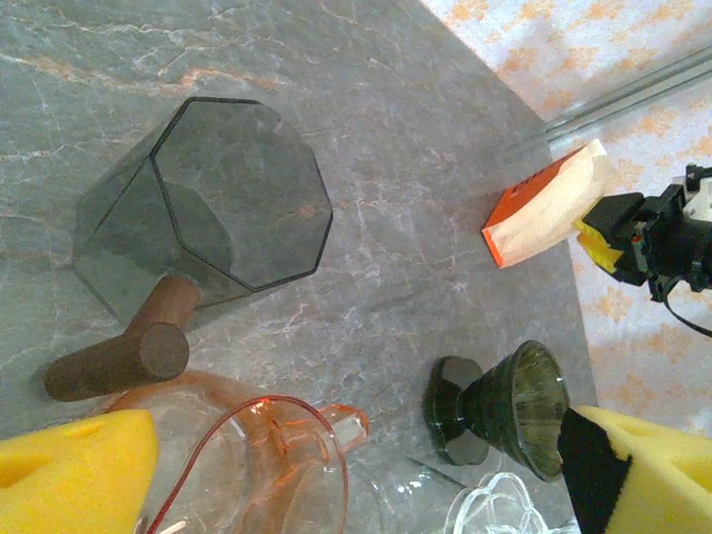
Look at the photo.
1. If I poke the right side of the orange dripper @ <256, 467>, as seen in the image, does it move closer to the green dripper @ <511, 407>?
No
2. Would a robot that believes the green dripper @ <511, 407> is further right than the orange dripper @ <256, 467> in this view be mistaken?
No
